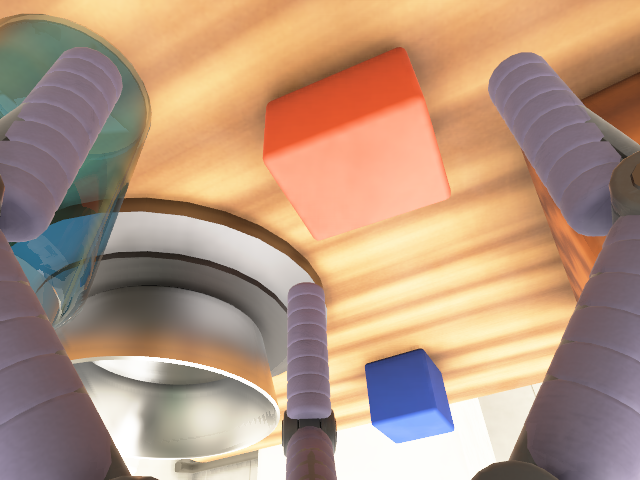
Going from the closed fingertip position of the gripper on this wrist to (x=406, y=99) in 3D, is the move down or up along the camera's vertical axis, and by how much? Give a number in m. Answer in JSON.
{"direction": "up", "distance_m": 0.026}

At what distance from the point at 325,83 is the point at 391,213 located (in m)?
0.06

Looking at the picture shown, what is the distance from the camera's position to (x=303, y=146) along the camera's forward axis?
0.515 feet

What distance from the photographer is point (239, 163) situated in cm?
21.0

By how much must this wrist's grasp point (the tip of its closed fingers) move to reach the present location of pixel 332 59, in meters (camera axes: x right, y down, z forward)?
(0.008, -0.050, 0.047)

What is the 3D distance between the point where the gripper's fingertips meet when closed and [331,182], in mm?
41

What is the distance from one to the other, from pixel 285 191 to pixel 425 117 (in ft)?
0.19

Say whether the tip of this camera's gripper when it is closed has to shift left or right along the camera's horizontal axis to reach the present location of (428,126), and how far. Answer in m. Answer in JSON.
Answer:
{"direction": "right", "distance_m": 0.040}

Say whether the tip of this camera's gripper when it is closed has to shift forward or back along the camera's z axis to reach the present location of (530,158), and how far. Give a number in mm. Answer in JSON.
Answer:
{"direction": "back", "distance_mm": 37}

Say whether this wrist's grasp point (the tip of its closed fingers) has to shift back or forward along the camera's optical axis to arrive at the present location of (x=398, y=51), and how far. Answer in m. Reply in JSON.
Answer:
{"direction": "forward", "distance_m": 0.040}

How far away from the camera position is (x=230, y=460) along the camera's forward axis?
8.076 feet

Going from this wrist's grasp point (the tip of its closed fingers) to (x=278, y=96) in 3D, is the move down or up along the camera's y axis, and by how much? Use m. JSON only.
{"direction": "up", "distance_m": 0.039}

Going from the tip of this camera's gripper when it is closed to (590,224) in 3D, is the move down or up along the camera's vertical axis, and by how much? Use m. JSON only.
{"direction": "down", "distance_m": 0.017}

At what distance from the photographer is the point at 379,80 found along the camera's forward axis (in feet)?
0.53

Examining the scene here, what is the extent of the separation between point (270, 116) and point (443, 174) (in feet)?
0.23

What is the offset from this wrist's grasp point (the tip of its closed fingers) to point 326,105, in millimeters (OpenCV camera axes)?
(6, -29, 36)

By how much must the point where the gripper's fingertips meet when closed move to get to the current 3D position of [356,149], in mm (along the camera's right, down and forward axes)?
(16, -12, 30)

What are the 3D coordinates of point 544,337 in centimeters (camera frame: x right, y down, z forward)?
(17.1, 7.4, 34.4)

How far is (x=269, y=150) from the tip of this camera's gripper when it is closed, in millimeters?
38

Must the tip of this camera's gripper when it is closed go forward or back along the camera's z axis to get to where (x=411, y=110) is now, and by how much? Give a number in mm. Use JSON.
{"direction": "forward", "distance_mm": 19}
